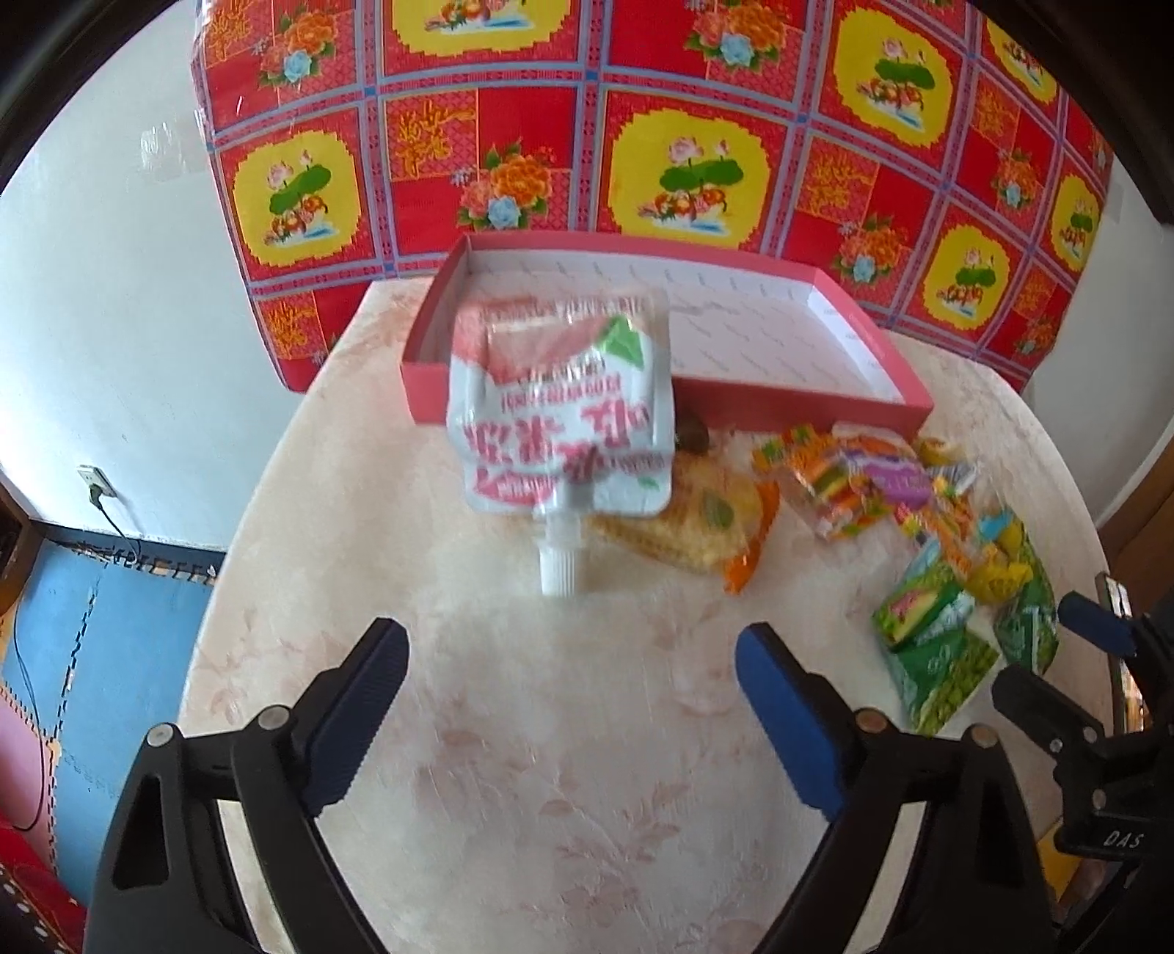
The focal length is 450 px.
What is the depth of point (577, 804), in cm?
10.4
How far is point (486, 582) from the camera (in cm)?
14.7
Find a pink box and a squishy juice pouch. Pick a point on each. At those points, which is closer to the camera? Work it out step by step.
Pink box: pixel (772, 346), depth: about 25.3 cm
Squishy juice pouch: pixel (560, 392), depth: about 13.2 cm
Depths: 13.2 < 25.3
Answer: squishy juice pouch
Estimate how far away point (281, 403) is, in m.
0.393
